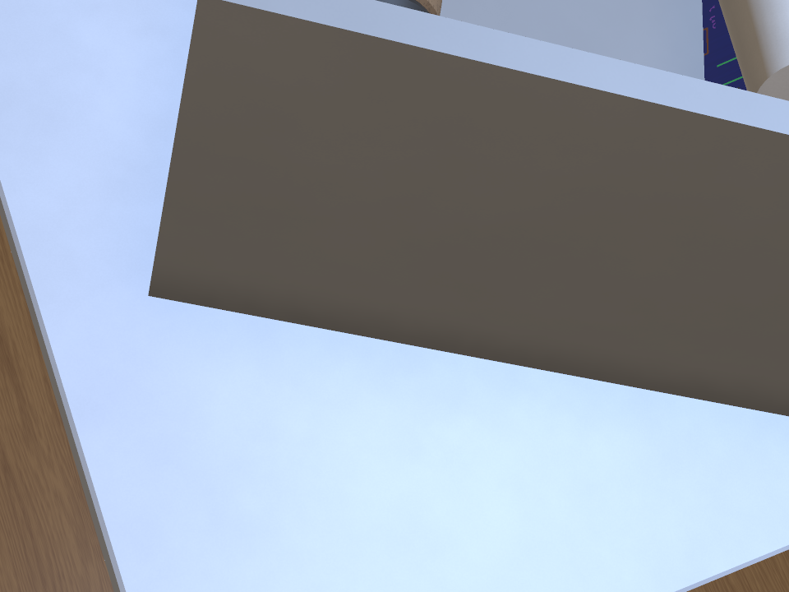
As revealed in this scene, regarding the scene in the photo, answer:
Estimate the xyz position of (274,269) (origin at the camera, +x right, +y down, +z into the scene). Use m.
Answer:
(-0.052, -0.012, 0.510)

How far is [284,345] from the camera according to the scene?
0.553 metres

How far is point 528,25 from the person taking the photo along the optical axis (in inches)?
26.28

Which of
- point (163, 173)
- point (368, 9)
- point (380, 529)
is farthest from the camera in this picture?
point (163, 173)

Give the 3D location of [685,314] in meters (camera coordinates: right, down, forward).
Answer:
(0.126, 0.008, 0.514)

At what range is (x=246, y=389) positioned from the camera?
1.769 ft

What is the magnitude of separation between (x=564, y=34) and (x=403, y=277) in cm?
23.6

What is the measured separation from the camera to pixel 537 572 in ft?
1.766

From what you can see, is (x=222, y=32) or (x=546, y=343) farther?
(x=546, y=343)

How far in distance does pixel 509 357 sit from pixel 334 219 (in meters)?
0.144

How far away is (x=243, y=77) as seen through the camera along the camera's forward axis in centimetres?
38.8

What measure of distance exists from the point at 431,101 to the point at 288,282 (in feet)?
0.505

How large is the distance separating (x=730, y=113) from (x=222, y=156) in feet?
0.587

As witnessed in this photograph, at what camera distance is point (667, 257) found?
1.543ft

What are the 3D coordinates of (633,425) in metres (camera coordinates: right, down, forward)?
(0.117, 0.064, 0.582)

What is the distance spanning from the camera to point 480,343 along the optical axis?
0.560 metres

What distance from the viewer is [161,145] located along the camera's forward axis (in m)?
0.580

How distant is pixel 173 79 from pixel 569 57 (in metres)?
0.277

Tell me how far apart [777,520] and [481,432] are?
0.510 feet

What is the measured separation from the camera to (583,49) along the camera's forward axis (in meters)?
0.670

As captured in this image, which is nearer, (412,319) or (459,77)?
(459,77)

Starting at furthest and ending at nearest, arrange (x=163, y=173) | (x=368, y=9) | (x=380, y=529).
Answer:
(x=163, y=173) > (x=380, y=529) > (x=368, y=9)

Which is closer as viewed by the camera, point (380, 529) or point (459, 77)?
point (459, 77)
